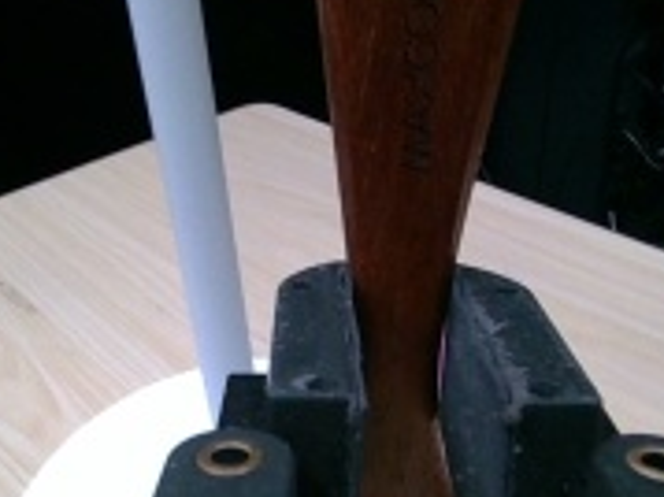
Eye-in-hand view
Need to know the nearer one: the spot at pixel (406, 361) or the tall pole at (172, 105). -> The spot at pixel (406, 361)
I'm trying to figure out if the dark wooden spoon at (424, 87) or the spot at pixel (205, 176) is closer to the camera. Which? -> The dark wooden spoon at (424, 87)
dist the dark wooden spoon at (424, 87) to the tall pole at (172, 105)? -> Approx. 16.8 cm
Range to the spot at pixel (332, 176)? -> Approx. 62.7 cm
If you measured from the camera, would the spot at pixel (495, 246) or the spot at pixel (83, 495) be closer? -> The spot at pixel (83, 495)
